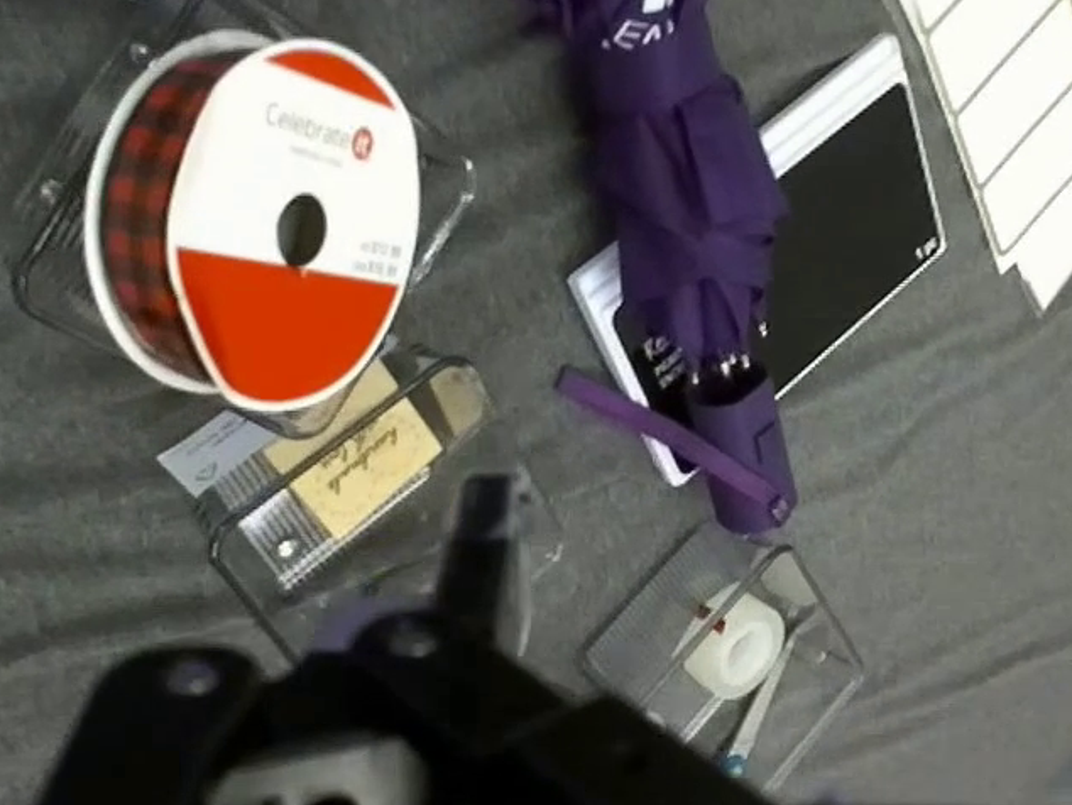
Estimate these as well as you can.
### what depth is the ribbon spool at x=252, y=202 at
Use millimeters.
Approx. 310mm

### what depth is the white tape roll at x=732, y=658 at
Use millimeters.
Approx. 617mm

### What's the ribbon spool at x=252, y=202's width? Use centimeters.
Approx. 9.4cm

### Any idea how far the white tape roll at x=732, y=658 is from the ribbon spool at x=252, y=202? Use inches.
Approx. 15.1in

